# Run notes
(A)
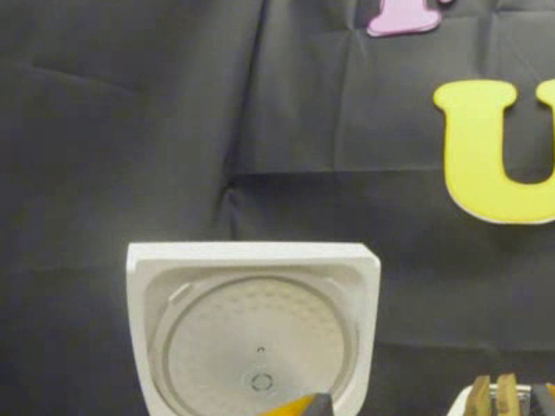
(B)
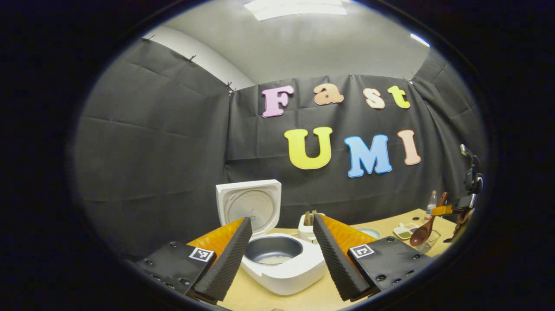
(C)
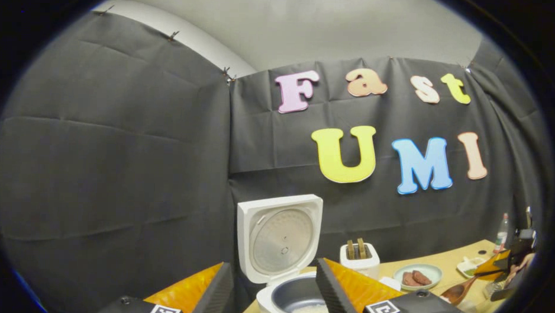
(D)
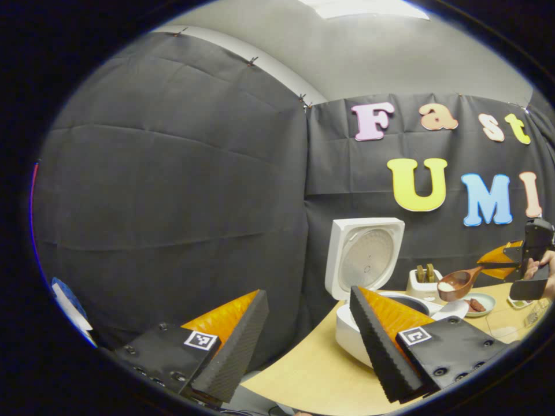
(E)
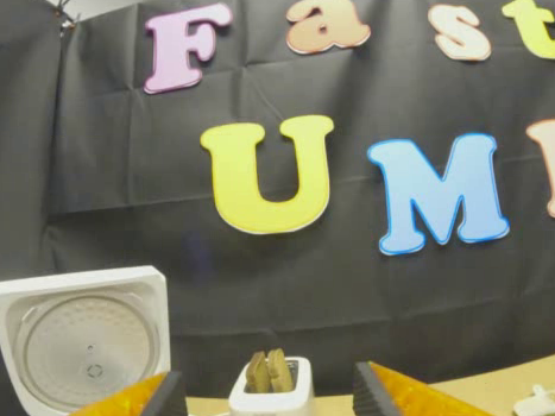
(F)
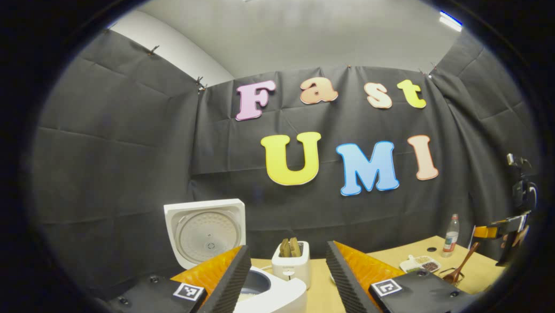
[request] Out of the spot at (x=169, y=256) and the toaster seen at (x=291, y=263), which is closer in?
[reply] the toaster seen at (x=291, y=263)
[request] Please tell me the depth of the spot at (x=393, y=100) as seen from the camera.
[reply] 89.4 centimetres
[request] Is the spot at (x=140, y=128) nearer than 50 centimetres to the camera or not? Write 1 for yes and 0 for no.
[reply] 0
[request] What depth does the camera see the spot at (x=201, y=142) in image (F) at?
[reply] 116.4 centimetres
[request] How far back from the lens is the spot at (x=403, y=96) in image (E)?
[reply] 93.8 centimetres
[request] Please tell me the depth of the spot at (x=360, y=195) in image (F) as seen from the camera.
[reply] 81.3 centimetres
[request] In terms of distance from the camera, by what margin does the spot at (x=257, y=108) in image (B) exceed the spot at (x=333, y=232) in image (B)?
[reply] 107.4 centimetres
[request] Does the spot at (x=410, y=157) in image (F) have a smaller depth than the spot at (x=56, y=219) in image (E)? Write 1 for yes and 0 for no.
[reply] 1
